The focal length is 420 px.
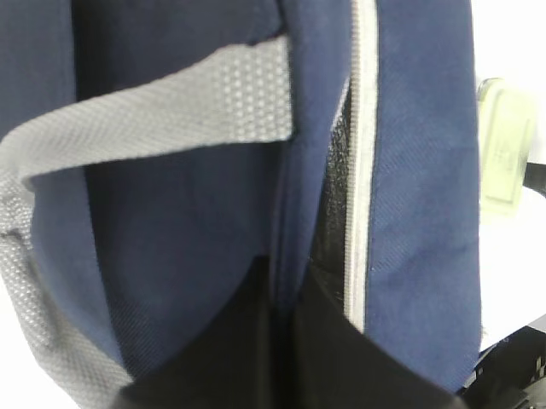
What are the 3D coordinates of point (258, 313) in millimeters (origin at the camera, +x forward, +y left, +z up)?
(86, 3, -25)

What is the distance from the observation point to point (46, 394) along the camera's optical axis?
0.910ft

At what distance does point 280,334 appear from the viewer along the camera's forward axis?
0.09 metres

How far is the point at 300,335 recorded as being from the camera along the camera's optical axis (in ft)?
0.26

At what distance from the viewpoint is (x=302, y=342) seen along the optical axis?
76mm

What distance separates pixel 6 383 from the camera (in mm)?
266

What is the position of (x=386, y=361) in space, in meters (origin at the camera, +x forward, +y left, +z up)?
(0.069, -0.018, -0.028)

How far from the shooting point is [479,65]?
45.3 centimetres

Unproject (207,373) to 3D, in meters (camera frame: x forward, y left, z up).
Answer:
(0.063, 0.010, -0.027)

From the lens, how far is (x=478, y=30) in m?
0.45

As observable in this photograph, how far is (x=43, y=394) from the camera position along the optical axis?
27.7 cm

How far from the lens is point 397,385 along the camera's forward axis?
60mm
